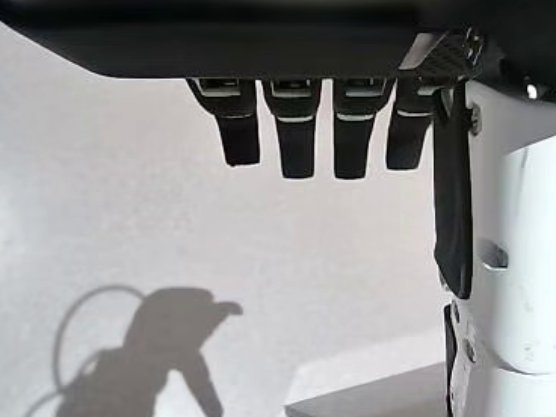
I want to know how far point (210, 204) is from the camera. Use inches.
Approximately 24.5 inches.
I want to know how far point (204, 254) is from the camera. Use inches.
Approximately 23.7 inches.
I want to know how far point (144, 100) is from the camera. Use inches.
Approximately 25.4 inches.
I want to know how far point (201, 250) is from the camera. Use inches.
Approximately 23.7 inches.
